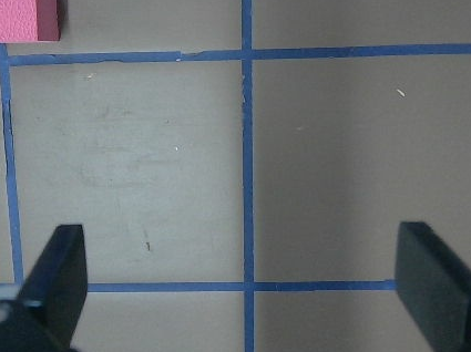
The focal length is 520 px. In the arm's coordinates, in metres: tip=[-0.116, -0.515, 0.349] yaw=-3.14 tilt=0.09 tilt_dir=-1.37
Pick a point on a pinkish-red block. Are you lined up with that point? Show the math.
Pinkish-red block: at (10, 7)
Spot straight below the gripper: (229, 104)
Error right in the image ~ -0.187 m
Error up in the image ~ 0.092 m
Image right, in the arm's axes = (cos(yaw), sin(yaw)) = (cos(-3.14), sin(-3.14)) = (-1.000, -0.002)
Image up, in the arm's axes = (-sin(yaw), cos(yaw)) = (0.002, -1.000)
Move = error right * image right + error up * image up = -0.187 * (-1.000, -0.002) + 0.092 * (0.002, -1.000) = (0.187, -0.092) m
Target = tip + move = (-0.116, -0.515) + (0.187, -0.092) = (0.071, -0.607) m
Distance to move = sqrt(0.187**2 + (-0.092)**2) = 0.208 m
Lined up (within 0.02 m)? 0.208 >= 0.02, so no
